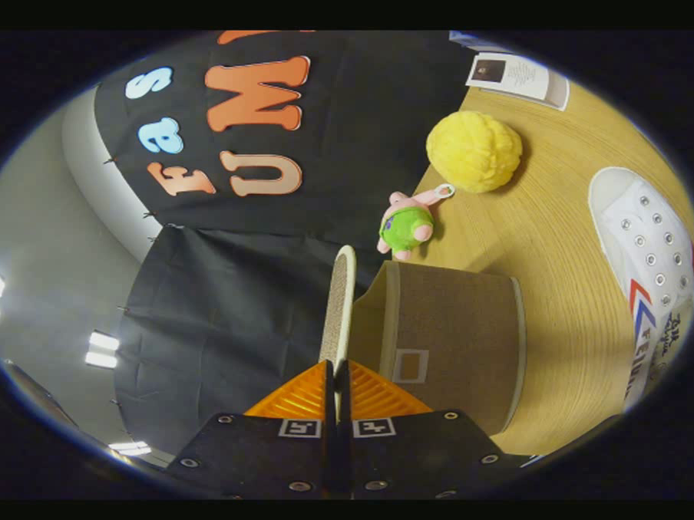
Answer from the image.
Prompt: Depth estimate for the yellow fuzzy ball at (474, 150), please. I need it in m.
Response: 0.246 meters

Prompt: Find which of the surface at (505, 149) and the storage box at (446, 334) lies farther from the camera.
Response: the surface at (505, 149)

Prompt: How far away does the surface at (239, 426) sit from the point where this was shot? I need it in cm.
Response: 6.0 centimeters

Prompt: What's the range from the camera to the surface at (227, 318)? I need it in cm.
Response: 98.8 centimeters

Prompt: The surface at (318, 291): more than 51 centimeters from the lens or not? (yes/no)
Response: yes

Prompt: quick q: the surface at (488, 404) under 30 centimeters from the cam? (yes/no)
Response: yes

